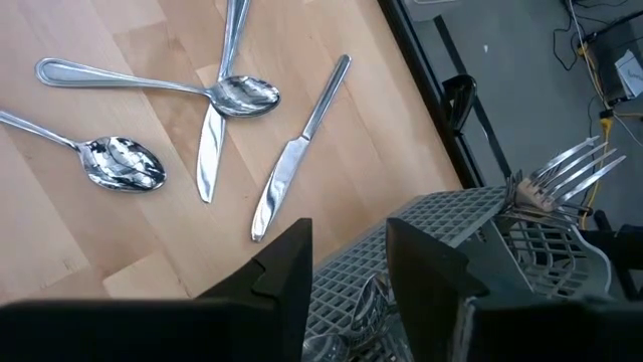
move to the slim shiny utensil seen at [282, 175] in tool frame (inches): 1.8 to the left, then 2.0 down, then 7.8 forward
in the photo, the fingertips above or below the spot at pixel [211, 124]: below
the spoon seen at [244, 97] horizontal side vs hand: left
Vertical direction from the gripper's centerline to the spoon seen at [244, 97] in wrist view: up
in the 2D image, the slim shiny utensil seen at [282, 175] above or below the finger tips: above
